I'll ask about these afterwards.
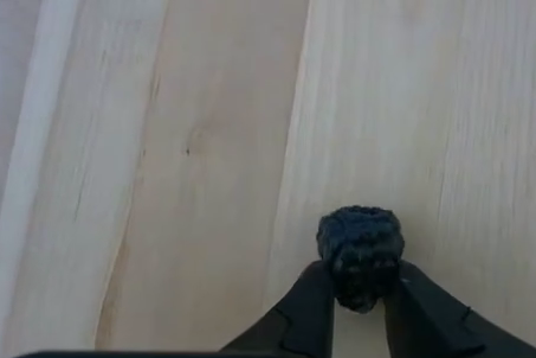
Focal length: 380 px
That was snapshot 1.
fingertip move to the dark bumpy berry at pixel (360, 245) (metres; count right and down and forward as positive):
(-0.002, -0.018, -0.017)
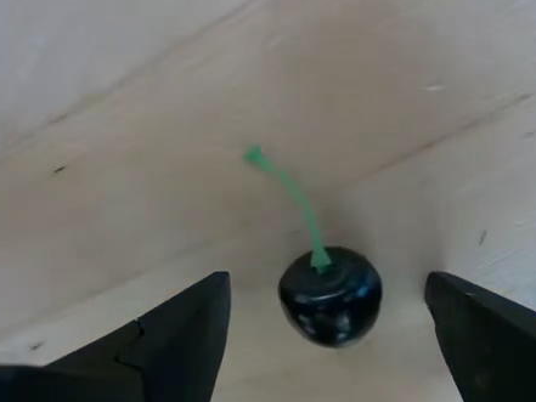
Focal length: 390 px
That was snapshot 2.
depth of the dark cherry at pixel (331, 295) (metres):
0.101
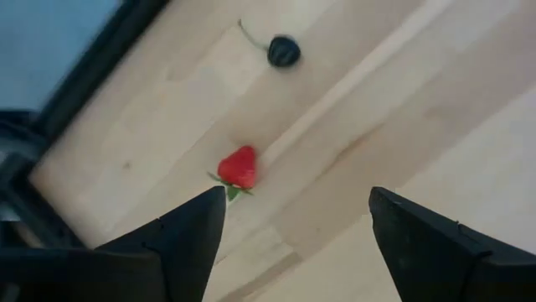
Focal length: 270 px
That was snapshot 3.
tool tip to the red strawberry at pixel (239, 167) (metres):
0.108
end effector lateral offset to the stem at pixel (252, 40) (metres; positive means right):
-0.025
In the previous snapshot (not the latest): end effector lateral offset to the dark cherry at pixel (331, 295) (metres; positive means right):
0.002
